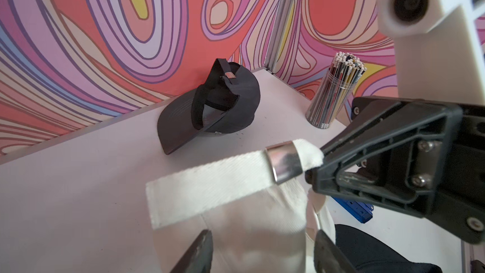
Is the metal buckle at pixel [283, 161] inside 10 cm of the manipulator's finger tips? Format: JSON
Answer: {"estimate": true}
